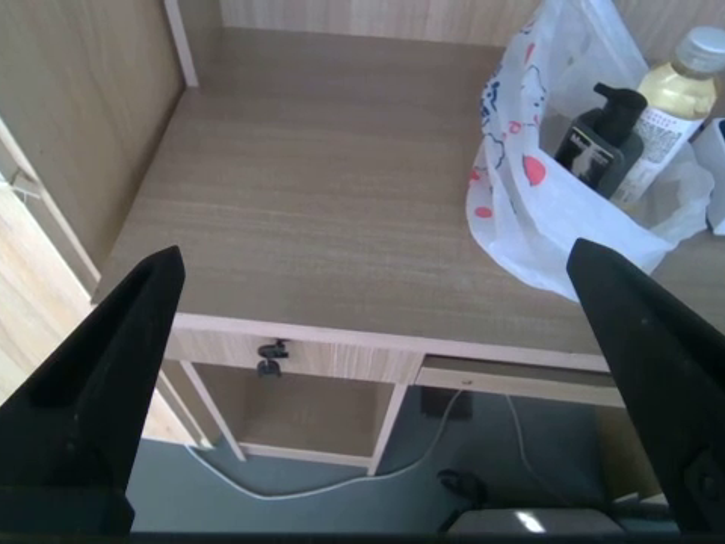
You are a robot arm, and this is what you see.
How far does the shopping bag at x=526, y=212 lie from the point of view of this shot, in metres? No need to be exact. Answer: 0.46 m
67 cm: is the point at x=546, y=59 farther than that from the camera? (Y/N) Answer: N
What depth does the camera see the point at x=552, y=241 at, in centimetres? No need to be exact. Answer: 45 cm
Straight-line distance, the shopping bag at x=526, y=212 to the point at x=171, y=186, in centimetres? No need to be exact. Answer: 36 cm
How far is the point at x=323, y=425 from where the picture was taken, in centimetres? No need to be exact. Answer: 98 cm
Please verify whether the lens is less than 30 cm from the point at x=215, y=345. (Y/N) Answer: N
